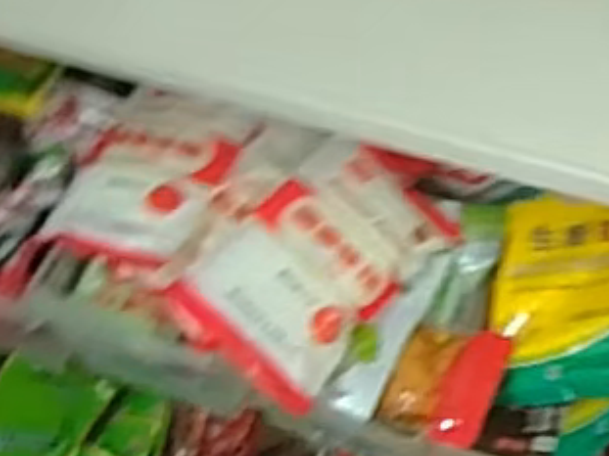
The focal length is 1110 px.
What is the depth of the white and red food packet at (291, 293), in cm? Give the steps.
Opposite edges: (377, 155), (209, 353)
Physical size ~ 17.5 cm
Size in pixels = sqrt((377 - 209)**2 + (353 - 155)**2) = 260 px
Distance from the camera = focal length * physical size / size in pixels = 1110 * 17.5 / 260 = 74.7 cm
